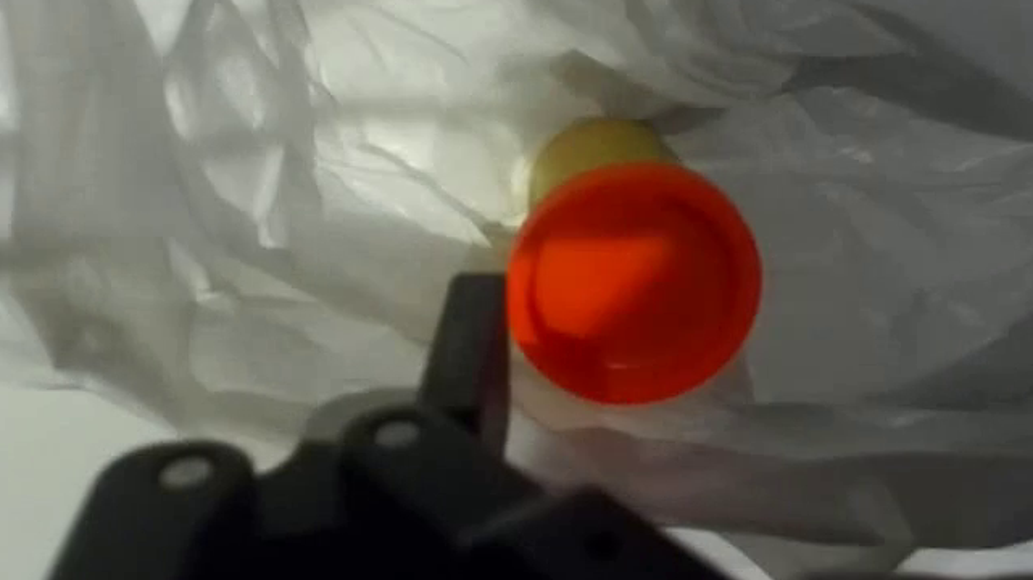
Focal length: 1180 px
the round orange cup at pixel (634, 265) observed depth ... 23cm
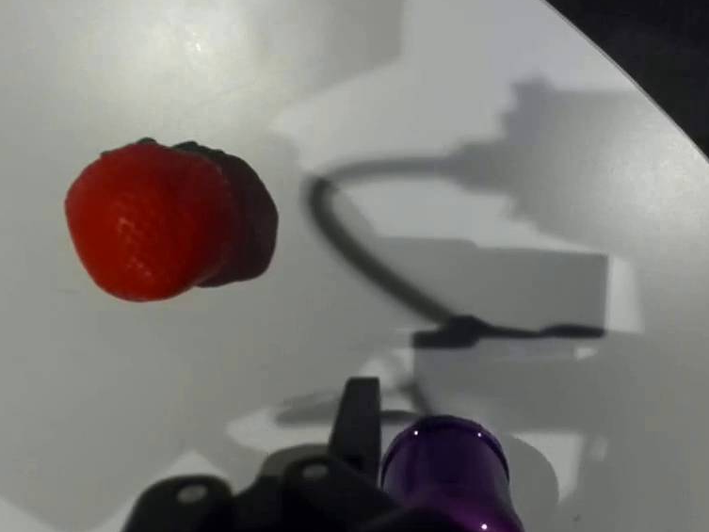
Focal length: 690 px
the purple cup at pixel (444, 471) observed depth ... 21cm
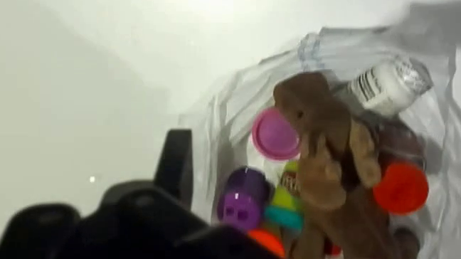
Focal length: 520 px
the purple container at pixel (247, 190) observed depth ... 51cm
